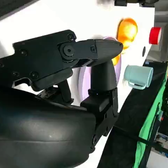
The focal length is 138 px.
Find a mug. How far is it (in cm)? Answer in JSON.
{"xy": [138, 76], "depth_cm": 51.9}
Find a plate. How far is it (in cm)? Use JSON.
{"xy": [84, 75], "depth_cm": 27.3}
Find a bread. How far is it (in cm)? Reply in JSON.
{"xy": [127, 32], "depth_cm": 39.5}
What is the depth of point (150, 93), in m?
1.019
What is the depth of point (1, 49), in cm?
15.6
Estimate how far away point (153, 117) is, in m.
1.068
